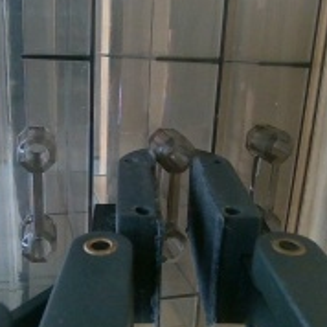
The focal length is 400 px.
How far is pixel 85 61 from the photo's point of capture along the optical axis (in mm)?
91

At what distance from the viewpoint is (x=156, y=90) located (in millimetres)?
93

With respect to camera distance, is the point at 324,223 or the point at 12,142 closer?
the point at 12,142

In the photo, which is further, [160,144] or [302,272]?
[160,144]

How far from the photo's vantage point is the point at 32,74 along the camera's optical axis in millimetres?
82

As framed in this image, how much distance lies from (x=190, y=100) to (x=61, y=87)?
0.030 meters

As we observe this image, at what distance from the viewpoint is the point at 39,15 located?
8.0cm

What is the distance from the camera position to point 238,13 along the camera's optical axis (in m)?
0.093

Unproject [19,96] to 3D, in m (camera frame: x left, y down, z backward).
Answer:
(0.031, -0.014, -0.083)

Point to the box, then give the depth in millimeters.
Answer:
(155, 35), 89 millimeters

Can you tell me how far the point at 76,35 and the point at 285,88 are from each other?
0.054 m

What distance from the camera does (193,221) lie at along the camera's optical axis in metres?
0.093

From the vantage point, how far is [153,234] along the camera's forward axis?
0.076 meters

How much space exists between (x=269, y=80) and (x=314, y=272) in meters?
0.052

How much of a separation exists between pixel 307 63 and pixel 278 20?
0.023 m

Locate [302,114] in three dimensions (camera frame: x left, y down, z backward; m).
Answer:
(-0.043, -0.015, -0.127)

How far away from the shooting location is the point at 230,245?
75 mm

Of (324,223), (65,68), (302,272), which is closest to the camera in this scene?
(302,272)
